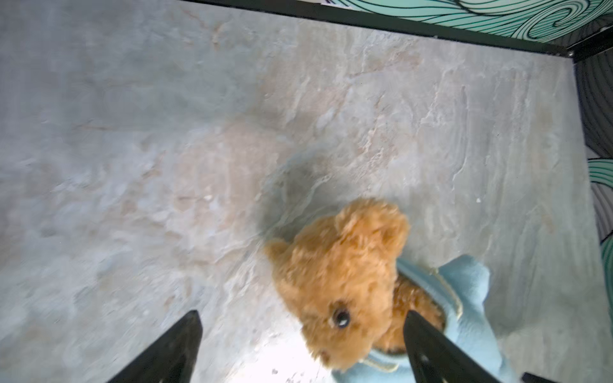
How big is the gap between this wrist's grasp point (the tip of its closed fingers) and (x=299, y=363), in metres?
0.21

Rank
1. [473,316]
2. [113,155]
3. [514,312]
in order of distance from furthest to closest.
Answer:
[514,312] > [113,155] > [473,316]

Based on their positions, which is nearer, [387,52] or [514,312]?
[387,52]

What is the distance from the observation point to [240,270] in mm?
243

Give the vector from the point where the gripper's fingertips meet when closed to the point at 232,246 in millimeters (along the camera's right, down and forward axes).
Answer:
(-78, 2, 149)

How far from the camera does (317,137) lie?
0.28 m

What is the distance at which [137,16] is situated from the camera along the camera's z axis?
23.2 centimetres

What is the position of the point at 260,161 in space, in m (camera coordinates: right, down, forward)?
(-0.050, -0.040, 0.258)

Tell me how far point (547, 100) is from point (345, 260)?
0.56 meters

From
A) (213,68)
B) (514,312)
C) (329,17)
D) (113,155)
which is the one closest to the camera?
(113,155)

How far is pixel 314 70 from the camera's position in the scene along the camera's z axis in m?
0.28

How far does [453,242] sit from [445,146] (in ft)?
0.46

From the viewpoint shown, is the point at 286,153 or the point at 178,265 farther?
the point at 286,153

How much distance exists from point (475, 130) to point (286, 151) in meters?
0.33

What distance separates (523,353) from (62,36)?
734 millimetres

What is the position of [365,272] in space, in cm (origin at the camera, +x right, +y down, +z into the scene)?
(5.0, 5.6, 17.0)

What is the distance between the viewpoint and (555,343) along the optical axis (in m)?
0.38

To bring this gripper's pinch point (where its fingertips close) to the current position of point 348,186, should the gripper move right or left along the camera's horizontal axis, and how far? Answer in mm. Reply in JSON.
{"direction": "right", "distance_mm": 63}

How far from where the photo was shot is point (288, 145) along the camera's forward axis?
0.27m

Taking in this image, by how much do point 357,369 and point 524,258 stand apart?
14.60 inches

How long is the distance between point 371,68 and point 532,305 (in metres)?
0.46

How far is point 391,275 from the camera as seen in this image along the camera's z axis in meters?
0.18

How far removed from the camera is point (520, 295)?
1.187 ft

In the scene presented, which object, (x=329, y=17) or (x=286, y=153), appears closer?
(x=286, y=153)

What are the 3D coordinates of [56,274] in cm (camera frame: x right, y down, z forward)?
(-22.8, 6.7, 20.0)

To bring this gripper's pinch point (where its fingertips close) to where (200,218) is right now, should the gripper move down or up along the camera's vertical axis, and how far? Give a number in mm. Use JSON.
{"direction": "up", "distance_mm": 29}

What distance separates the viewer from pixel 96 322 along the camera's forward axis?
8.07 inches
